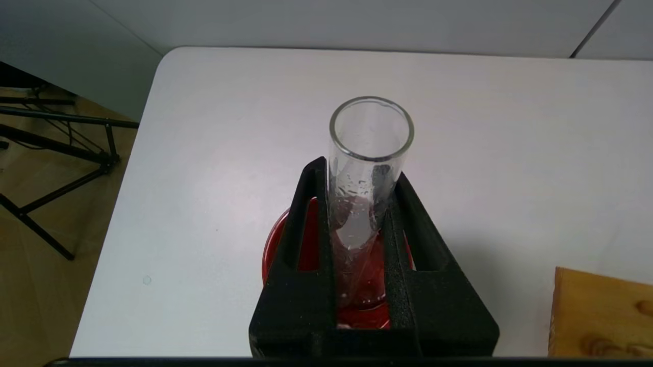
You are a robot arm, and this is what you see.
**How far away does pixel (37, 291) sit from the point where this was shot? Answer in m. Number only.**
1.357

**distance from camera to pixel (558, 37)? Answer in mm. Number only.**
233

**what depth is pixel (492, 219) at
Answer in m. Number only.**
0.245

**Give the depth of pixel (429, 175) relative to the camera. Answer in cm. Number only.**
26.3

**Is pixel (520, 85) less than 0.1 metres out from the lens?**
no

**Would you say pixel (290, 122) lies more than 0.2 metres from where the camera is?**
yes

